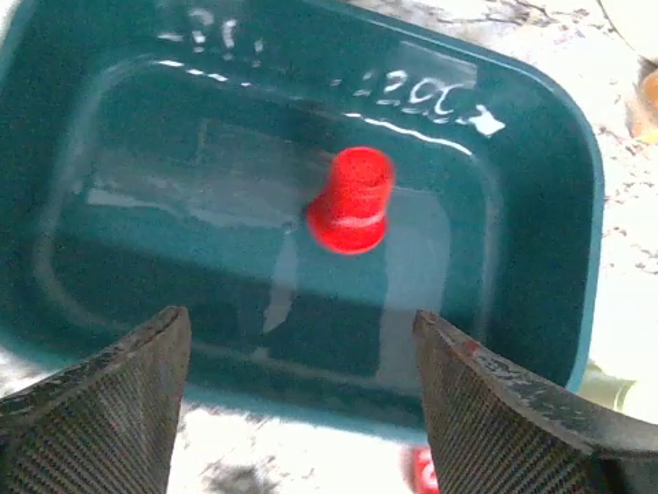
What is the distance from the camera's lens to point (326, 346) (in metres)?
0.255

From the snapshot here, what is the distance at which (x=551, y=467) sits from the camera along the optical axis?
2.78 inches

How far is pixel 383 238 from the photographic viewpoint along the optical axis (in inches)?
10.59

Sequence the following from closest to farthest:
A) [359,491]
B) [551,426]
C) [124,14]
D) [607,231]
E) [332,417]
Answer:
1. [551,426]
2. [332,417]
3. [124,14]
4. [359,491]
5. [607,231]

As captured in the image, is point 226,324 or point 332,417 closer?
point 332,417

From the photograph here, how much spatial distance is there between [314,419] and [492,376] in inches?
4.10

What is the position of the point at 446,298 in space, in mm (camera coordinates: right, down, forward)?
(59, 26, 272)

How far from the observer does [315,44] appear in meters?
0.238

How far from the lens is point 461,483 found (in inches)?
4.31

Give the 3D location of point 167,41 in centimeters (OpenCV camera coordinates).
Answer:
(-7.5, -9.6, 24.9)

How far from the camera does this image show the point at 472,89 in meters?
0.249

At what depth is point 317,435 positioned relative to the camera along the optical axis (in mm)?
250

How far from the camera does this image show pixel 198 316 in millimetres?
244

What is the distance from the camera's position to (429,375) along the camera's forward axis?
0.138 m

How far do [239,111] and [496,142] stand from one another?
0.129 metres

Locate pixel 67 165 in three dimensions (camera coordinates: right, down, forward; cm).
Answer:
(-12.0, -3.7, 24.1)

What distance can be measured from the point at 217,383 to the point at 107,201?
105 millimetres

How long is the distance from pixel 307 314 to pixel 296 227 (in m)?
0.043

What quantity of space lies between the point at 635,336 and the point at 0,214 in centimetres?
31.7

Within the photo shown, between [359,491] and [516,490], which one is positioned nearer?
[516,490]

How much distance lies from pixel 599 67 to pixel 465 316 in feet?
0.585

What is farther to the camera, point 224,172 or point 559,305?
point 224,172

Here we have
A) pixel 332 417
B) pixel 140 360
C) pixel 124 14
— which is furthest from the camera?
pixel 124 14
